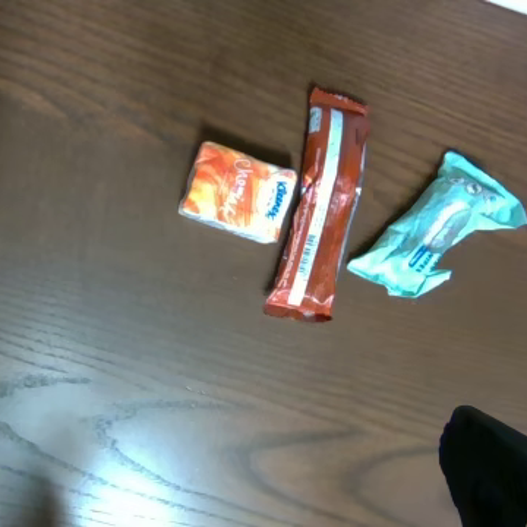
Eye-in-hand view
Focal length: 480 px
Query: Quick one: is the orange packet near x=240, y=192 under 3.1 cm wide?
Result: no
